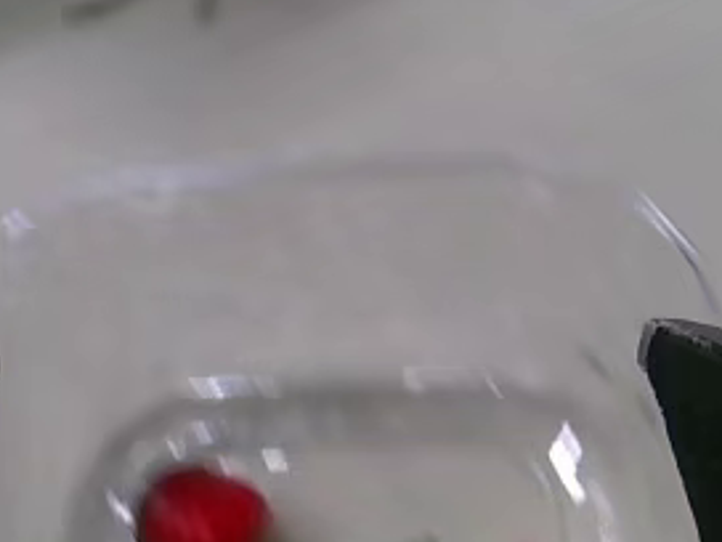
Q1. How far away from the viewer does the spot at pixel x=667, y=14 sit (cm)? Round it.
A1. 34 cm

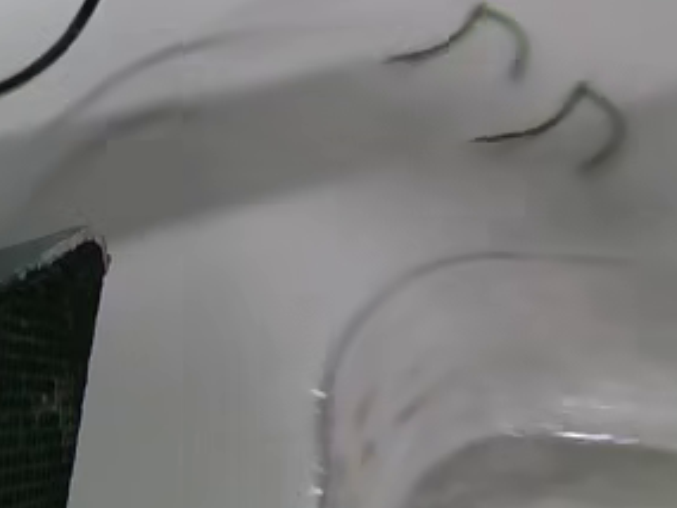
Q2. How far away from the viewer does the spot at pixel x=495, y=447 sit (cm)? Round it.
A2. 26 cm

